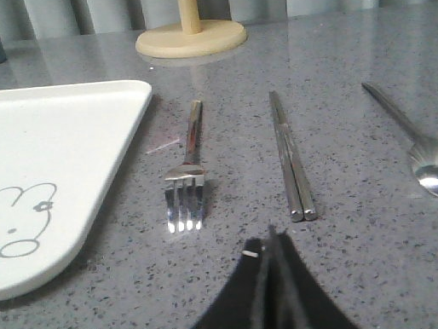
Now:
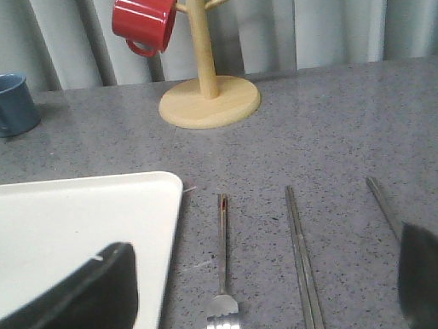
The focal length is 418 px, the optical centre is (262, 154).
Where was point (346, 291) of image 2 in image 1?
[337, 166]
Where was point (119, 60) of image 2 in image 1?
[98, 7]
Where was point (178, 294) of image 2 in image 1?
[135, 176]
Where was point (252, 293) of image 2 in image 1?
[225, 172]
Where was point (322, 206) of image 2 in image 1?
[311, 105]
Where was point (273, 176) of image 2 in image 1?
[257, 87]
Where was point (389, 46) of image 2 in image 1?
out of view
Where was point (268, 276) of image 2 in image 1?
[245, 159]
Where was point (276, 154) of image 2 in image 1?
[261, 71]
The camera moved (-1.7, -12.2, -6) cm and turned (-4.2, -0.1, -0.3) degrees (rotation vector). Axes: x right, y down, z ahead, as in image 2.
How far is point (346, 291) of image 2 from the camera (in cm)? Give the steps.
Match in image 1: (337, 166)
Lens distortion: small
Corrected for the turn = (337, 166) rotated by (4.2, 0.1, 0.3) degrees = (338, 136)
Parallax in y = 136 − 291 = -155 px
Pixels from centre = 136 − 154 = -18 px
Depth = (focal length × move down − pixels from centre × move ahead) ÷ parallax = (418 × (-12.2) − (-18) × (-6)) ÷ (-155) = (-5099.6 − 108) ÷ (-155) = -5207.6 ÷ (-155) = 33.6 cm
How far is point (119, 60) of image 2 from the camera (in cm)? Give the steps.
Match in image 1: (98, 7)
Lens distortion: small
Corrected for the turn = (98, 7) rotated by (4.2, 0.1, 0.3) degrees = (95, -29)
Parallax in y = -29 − 60 = -89 px
Pixels from centre = -29 − 154 = -183 px
Depth = (focal length × move down − pixels from centre × move ahead) ÷ parallax = (418 × (-12.2) − (-183) × (-6)) ÷ (-89) = (-5099.6 − 1098) ÷ (-89) = -6197.6 ÷ (-89) = 69.6 cm
